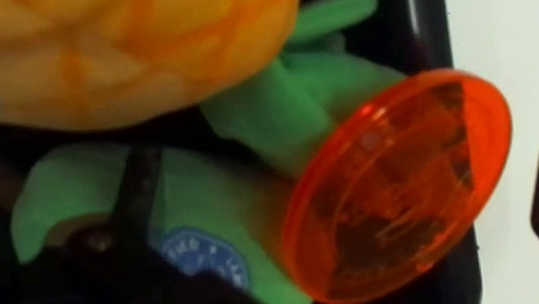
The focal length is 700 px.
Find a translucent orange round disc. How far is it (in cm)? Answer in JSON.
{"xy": [401, 177], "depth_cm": 16.4}
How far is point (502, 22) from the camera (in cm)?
21.4
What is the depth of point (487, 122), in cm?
17.2
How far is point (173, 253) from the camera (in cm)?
15.9
